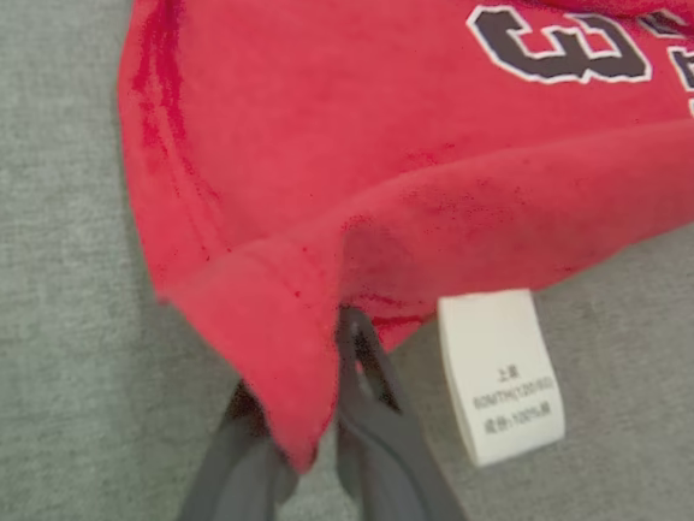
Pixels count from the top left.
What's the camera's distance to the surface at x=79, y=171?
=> It's about 13.9cm away.
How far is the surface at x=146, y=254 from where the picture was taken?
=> Close to 13.1cm.
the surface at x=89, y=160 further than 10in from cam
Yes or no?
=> No.
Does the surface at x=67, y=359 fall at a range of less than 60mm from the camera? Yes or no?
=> No.
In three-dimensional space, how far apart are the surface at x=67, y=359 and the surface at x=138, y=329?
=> Around 1.5cm, point to point.
